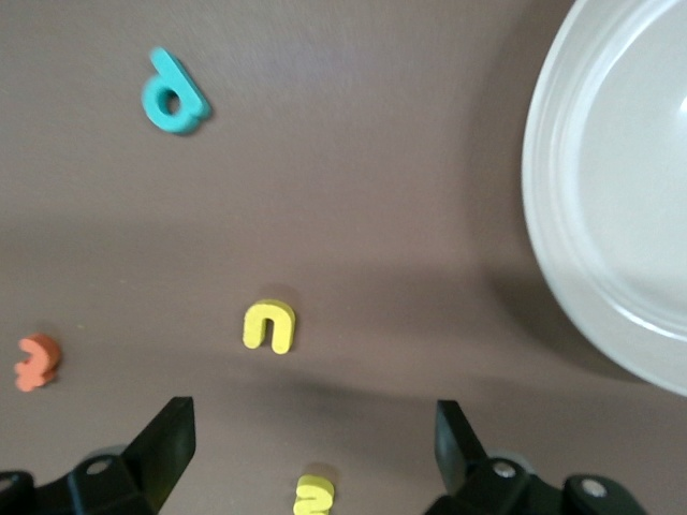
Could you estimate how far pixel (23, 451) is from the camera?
approx. 24.0 cm
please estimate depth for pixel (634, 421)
approx. 19.4 cm
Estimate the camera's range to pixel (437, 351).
approx. 19.9 cm
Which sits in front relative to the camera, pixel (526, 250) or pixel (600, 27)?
pixel (600, 27)
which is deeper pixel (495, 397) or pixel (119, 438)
pixel (119, 438)
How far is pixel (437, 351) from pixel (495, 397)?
approx. 3.7 cm
